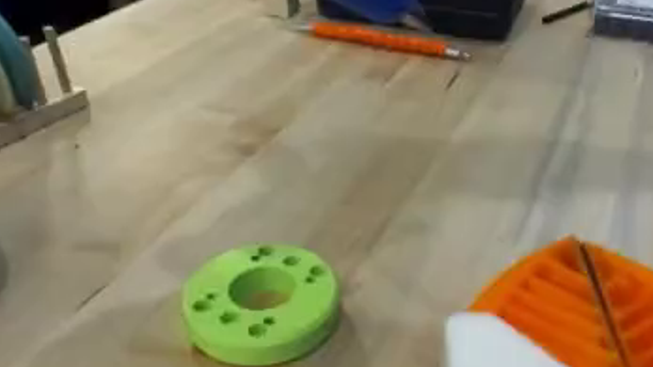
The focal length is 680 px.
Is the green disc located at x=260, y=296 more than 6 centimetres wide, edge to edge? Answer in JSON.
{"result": true}

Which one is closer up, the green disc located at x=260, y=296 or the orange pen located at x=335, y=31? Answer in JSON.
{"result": "green disc"}

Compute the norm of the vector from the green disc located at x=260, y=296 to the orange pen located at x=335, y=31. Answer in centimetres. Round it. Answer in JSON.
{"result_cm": 43}

